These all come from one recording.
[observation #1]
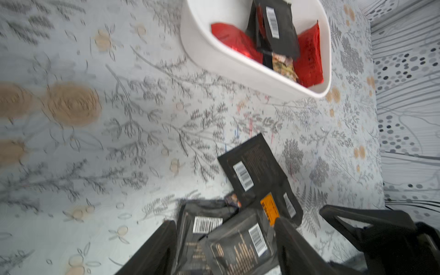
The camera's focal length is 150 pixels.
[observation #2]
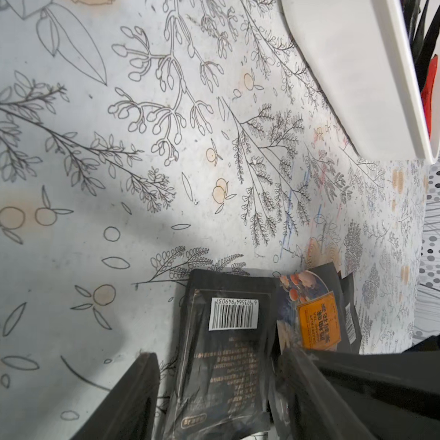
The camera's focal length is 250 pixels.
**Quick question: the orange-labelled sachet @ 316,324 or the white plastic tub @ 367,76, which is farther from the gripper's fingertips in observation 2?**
the white plastic tub

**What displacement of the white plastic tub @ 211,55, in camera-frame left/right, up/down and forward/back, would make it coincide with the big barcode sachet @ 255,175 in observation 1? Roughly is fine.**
right by 6 cm, down by 14 cm, forward by 6 cm

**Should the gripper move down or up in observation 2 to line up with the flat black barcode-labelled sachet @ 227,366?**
down

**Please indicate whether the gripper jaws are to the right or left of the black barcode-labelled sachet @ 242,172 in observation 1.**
left

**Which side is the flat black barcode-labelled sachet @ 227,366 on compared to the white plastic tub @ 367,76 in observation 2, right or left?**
left

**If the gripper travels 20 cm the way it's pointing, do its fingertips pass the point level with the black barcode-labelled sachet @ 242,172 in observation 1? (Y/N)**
Y

